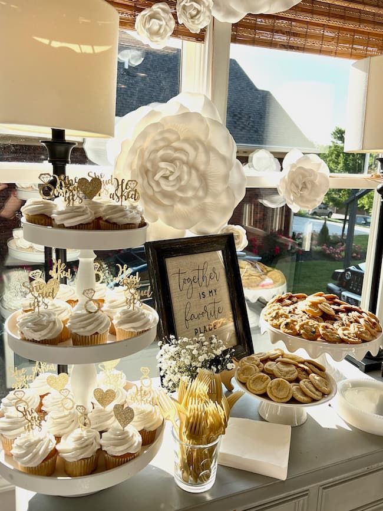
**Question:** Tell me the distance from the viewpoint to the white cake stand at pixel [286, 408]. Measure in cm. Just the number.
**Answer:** 141.8

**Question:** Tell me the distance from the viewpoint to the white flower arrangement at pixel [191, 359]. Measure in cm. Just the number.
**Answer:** 135.4

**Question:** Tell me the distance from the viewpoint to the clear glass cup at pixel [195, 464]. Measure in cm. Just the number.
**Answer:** 121.3

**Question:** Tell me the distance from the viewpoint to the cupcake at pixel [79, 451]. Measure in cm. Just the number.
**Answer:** 110.1

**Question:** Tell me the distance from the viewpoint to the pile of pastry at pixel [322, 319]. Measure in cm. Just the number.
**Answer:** 154.0

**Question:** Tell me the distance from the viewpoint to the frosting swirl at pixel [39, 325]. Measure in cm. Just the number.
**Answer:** 110.6

